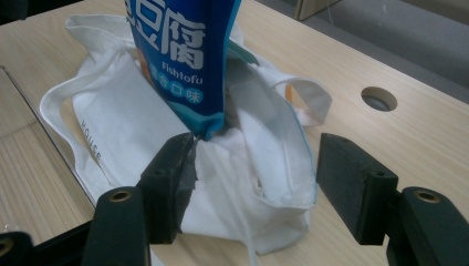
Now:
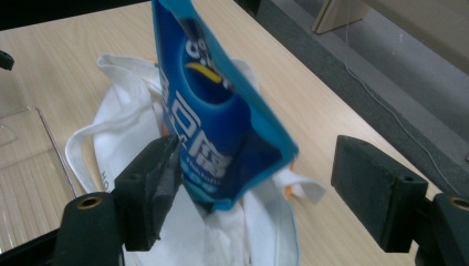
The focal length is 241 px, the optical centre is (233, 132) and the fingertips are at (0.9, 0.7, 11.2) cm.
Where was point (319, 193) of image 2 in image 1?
[324, 102]
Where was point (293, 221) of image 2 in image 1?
[301, 129]
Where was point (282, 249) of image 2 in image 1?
[293, 161]
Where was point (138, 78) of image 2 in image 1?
[112, 35]
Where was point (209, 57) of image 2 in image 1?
out of view
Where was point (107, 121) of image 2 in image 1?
[83, 76]
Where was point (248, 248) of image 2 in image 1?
[255, 172]
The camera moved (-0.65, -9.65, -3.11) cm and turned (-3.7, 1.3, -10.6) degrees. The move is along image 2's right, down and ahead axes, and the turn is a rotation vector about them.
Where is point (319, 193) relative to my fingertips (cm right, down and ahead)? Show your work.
In image 1: (324, 102)
Lens distortion: small
With the camera's turn undone = (324, 102) rotated by (3.7, -1.3, 10.6) degrees = (324, 103)
Disparity in y = 103 - 193 = -90 px
Pixels from centre = 103 - 132 = -29 px
Depth = (focal length * move down - pixels from centre * move ahead) / disparity = (241 * (-9.65) - (-29) * (-3.11)) / (-90) = (-2325.65 - 90.19) / (-90) = -2415.84 / (-90) = 26.8 cm
Right of the camera = (x - centre x) * depth / focal length = (319 - 233) * 26.8 / 241 = 9.6 cm
Down from the camera = (y - centre y) * depth / focal length = (193 - 132) * 26.8 / 241 = 6.8 cm
Offset = (right, down, depth) - fingertips = (9.6, 6.8, 26.8) - (0.9, 0.7, 11.2) = (8.7, 6.1, 15.6) cm
Between the fingers? no
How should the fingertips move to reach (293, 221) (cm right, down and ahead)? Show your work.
In image 1: (301, 129)
Lens distortion: small
With the camera's turn undone = (301, 129) rotated by (3.7, -1.3, 10.6) degrees = (296, 126)
Disparity in y = 126 - 221 = -95 px
Pixels from centre = 126 - 132 = -6 px
Depth = (focal length * move down - pixels from centre * move ahead) / disparity = (241 * (-9.65) - (-6) * (-3.11)) / (-95) = (-2325.65 - 18.66) / (-95) = -2344.31 / (-95) = 24.7 cm
Right of the camera = (x - centre x) * depth / focal length = (293 - 233) * 24.7 / 241 = 6.1 cm
Down from the camera = (y - centre y) * depth / focal length = (221 - 132) * 24.7 / 241 = 9.1 cm
Offset = (right, down, depth) - fingertips = (6.1, 9.1, 24.7) - (0.9, 0.7, 11.2) = (5.2, 8.4, 13.5) cm
Between the fingers? no
